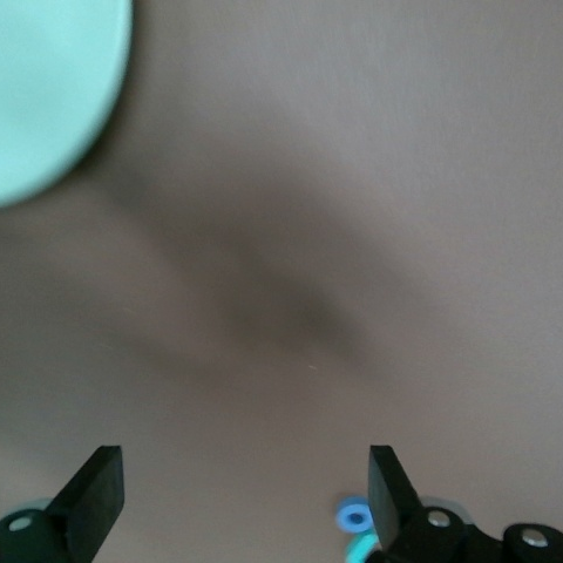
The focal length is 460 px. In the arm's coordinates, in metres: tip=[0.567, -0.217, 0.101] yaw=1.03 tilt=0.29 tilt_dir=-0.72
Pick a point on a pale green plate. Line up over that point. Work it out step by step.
Pale green plate: pixel (8, 85)
Spot straight below the gripper: (266, 324)
Error right in the picture ≈ -0.124 m
Error up in the picture ≈ 0.131 m
Picture right, in the arm's axes = (cos(yaw), sin(yaw)) = (cos(1.03), sin(1.03)) = (0.515, 0.857)
Picture up, in the arm's axes = (-sin(yaw), cos(yaw)) = (-0.857, 0.515)
Move = error right * picture right + error up * picture up = -0.124 * (0.515, 0.857) + 0.131 * (-0.857, 0.515) = (-0.176, -0.039) m
Goal = tip + move = (0.567, -0.217) + (-0.176, -0.039) = (0.391, -0.256) m
Distance to move = sqrt((-0.176)^2 + (-0.039)^2) = 0.180 m
Lined up already (within 0.02 m)? 0.180 >= 0.02, so no
